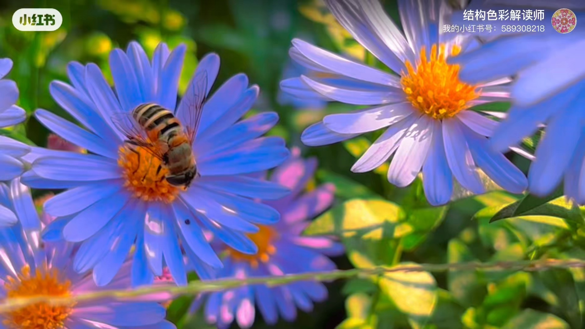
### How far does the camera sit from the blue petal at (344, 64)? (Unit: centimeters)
Depth: 14.3 centimetres.

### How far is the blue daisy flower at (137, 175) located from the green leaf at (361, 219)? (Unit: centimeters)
About 3.8 centimetres apart.

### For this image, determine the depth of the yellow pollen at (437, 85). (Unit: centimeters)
I'd estimate 14.4 centimetres.

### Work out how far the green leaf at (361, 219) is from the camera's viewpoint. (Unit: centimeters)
It's roughly 15.7 centimetres from the lens.

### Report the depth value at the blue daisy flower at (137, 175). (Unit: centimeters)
14.1 centimetres, roughly.

